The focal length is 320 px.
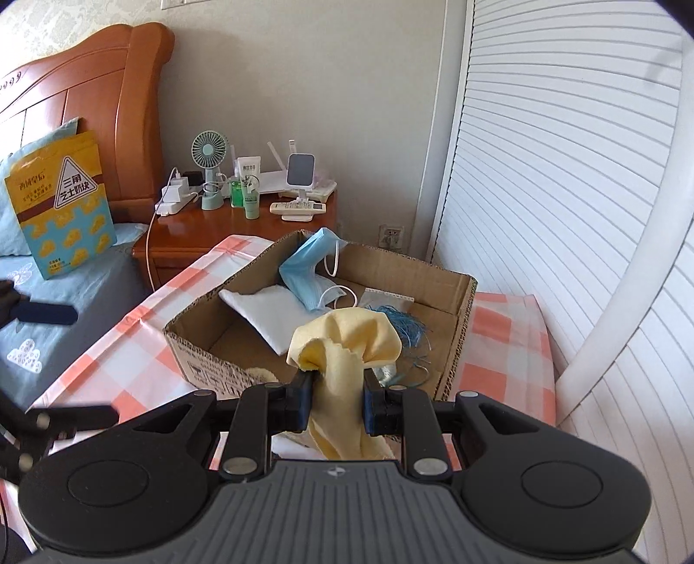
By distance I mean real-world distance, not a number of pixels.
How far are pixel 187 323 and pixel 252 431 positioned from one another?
25.4 centimetres

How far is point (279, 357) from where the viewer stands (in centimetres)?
33.2

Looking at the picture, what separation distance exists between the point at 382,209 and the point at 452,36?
0.604 m

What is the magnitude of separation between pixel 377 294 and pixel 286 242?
0.450 ft

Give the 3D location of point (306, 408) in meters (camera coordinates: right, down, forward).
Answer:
(-0.011, 0.038, 0.108)

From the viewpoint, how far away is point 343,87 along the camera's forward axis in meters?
0.773

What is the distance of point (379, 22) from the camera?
645 mm

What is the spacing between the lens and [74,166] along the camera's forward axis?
0.492 m

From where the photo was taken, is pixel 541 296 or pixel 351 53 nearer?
pixel 541 296

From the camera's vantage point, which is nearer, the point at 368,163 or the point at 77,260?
the point at 77,260

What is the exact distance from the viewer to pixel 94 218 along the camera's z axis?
585 mm

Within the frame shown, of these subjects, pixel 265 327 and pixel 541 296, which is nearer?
pixel 265 327

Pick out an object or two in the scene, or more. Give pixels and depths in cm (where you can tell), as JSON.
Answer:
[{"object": "cream scrunchie", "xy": [263, 374]}, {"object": "yellow cloth", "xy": [347, 347], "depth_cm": 14.2}, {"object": "yellow-blue bag", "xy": [61, 204]}]

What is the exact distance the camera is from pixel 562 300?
389 mm

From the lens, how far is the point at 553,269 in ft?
1.360

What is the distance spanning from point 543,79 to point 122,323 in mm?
751

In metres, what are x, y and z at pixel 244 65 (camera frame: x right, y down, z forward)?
(-0.268, -0.655, 0.715)

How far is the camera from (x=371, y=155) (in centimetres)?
90.2
